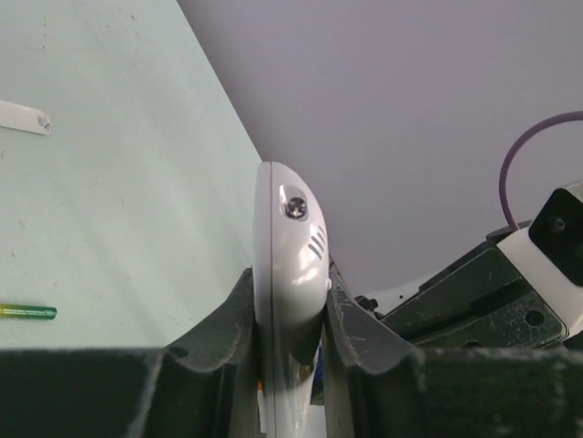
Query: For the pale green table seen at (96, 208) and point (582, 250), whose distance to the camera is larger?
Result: the pale green table seen at (96, 208)
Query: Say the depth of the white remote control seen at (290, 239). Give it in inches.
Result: 3.9 in
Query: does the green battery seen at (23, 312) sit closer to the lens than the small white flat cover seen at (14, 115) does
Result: yes
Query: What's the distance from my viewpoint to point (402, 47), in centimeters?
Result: 72.0 cm
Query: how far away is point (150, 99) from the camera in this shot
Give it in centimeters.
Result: 56.4 cm
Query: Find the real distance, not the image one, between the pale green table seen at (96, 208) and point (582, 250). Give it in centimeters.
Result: 41.2 cm
